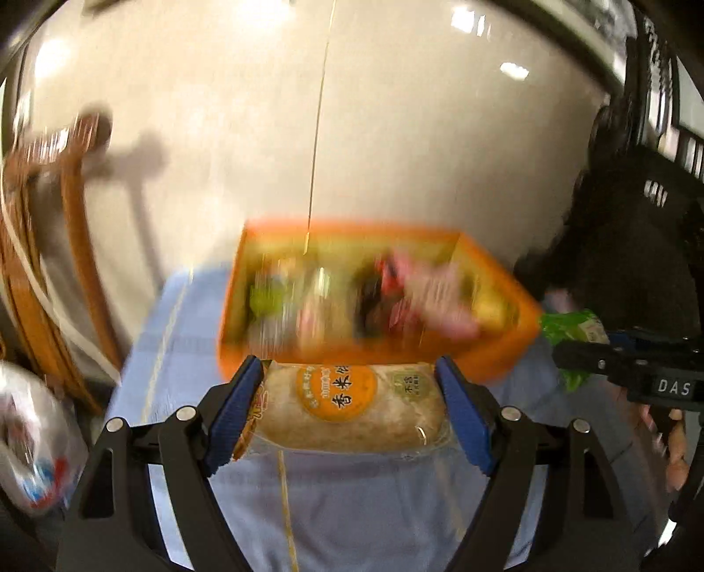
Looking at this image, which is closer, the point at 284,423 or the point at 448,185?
the point at 284,423

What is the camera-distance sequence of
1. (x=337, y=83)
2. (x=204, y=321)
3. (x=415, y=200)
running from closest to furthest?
(x=337, y=83) → (x=204, y=321) → (x=415, y=200)

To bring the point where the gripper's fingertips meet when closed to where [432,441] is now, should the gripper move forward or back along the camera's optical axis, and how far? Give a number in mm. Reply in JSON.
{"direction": "back", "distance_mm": 42}

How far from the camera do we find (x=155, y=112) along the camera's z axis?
0.814ft

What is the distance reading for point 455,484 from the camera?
20.7 centimetres

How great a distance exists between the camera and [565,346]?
0.134 metres

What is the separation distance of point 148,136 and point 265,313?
32.6cm

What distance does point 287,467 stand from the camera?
8.33 inches

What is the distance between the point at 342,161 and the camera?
0.345 m

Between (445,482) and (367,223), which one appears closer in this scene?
(445,482)

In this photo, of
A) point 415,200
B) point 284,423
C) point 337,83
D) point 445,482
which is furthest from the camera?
point 415,200

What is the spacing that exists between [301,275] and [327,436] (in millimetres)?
262

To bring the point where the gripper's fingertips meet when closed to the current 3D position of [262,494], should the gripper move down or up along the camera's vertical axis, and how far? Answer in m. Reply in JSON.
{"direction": "down", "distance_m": 0.151}

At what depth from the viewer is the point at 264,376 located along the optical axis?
103 millimetres

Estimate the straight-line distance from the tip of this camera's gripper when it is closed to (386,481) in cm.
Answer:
17.2

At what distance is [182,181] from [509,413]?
0.444 metres

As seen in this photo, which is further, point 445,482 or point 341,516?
point 445,482

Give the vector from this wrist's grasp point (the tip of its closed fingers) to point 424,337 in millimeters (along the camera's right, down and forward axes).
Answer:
(78, 14, 139)

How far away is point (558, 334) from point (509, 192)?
1.144 ft

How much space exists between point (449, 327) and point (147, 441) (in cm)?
27.2

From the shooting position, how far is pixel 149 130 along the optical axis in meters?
0.262

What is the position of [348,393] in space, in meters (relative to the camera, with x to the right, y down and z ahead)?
(0.000, 0.039, 0.096)

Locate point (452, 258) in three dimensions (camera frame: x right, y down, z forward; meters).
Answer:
(0.169, -0.052, 0.418)

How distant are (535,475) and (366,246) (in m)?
0.380

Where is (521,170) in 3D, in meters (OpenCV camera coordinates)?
(0.298, -0.207, 0.364)

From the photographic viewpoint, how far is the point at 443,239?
0.394 metres

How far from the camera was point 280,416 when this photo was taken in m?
0.093
